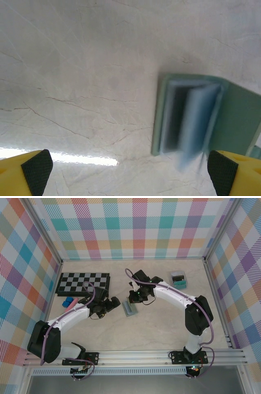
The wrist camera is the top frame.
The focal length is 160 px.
The additional distance from the camera to the blurred bluish credit cards at (195, 118), beyond the surface at (219, 163), is 128 millimetres.
The distance from the camera to the surface at (69, 173) is 154 millimetres.
The surface at (124, 131) is at a depth of 175 millimetres.
The depth of the surface at (186, 132) is 211 millimetres.
